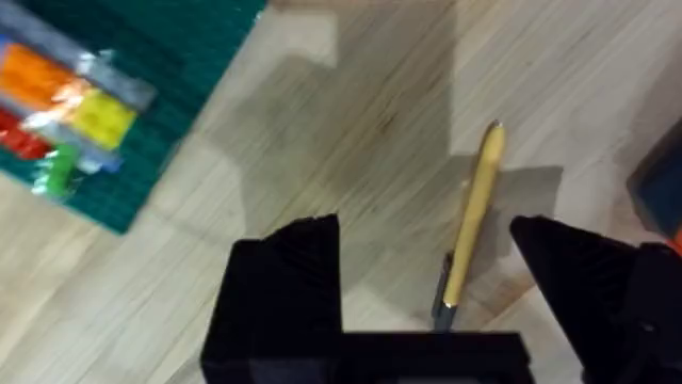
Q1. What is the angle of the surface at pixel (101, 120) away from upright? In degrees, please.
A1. 89

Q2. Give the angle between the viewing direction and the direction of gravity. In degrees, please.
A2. 22

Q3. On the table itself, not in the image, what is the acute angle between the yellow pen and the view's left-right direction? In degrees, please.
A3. 82

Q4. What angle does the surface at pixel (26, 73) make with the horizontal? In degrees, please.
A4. 8

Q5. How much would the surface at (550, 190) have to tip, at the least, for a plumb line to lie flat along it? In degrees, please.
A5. 90

